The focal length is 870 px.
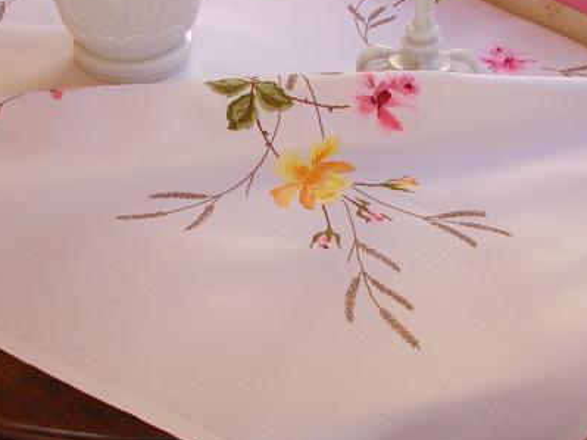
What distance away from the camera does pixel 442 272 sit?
658 millimetres

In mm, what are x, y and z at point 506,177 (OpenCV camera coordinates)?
(179, -36, 738)

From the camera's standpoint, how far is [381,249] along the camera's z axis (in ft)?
2.22

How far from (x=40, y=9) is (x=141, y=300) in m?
0.51

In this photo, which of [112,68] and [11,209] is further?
[112,68]

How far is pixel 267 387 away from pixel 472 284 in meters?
0.18

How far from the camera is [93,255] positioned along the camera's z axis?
66 cm

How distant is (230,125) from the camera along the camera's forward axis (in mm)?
763

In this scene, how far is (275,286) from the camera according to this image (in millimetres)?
646

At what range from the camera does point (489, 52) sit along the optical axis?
94 cm

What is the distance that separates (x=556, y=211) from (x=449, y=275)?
120 millimetres

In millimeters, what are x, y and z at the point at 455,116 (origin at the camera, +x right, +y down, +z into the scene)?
(140, -89, 763)

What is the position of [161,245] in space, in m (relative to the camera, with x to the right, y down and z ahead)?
(-0.10, 0.02, 0.67)

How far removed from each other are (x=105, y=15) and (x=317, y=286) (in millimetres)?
339

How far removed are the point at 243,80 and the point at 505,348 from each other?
351 mm

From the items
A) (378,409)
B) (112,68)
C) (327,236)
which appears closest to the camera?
(378,409)

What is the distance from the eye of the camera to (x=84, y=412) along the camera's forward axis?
60 centimetres

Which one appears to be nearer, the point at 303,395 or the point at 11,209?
the point at 303,395

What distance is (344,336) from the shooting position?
0.61 metres

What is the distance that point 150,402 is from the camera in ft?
1.90

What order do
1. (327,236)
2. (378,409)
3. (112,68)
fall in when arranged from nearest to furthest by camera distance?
(378,409)
(327,236)
(112,68)

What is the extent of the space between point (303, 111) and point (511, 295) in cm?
25

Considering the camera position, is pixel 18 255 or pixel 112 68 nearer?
pixel 18 255
